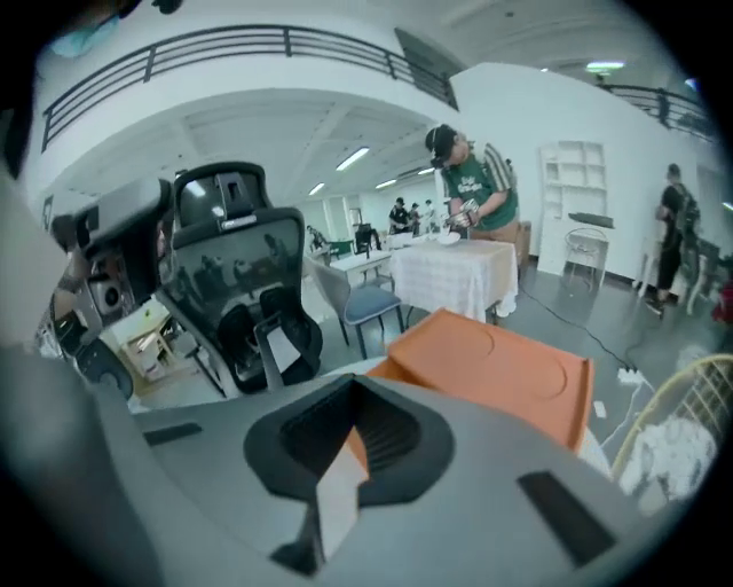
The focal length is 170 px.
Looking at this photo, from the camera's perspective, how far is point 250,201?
36.9 centimetres

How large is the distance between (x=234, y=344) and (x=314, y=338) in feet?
1.149

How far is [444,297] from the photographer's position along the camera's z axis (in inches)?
37.02

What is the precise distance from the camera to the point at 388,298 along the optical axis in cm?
109.6

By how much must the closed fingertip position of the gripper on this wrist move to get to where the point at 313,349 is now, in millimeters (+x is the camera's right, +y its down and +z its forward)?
(-194, 202, 635)

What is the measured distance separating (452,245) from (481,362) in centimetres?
113.8

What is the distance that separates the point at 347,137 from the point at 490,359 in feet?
12.292

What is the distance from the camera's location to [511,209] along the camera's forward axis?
0.891 metres

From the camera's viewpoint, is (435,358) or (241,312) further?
(241,312)

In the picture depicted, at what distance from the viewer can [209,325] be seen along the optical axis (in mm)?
425

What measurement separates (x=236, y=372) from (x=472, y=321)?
71.4 centimetres

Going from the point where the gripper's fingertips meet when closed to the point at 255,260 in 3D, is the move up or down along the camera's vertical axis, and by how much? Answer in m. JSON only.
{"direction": "up", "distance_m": 0.154}

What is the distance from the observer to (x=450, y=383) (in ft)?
0.561

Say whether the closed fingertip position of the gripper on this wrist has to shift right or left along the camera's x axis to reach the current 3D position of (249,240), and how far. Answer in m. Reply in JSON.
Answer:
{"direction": "left", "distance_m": 0.312}

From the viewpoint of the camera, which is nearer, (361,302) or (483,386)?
(483,386)

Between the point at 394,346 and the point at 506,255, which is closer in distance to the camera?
the point at 394,346

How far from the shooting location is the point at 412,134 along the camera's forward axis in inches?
105.39

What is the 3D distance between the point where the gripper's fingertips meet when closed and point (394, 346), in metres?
0.150

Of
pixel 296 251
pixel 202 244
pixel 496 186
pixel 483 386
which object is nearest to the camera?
pixel 483 386

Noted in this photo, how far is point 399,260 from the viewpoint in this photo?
1210 millimetres

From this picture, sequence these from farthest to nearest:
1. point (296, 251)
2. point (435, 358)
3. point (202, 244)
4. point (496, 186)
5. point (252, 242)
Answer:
point (496, 186)
point (296, 251)
point (252, 242)
point (202, 244)
point (435, 358)

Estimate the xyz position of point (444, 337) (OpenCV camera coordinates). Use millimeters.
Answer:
(127, 67, 233)

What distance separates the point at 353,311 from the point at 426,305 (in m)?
0.491

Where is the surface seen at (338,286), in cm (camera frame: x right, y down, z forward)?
(-9.3, -2.9, 81.3)

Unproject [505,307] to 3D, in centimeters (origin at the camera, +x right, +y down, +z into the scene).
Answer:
(126.6, 13.4, 121.4)

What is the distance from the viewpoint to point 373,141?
2.838m

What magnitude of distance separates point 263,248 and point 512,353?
0.642 m
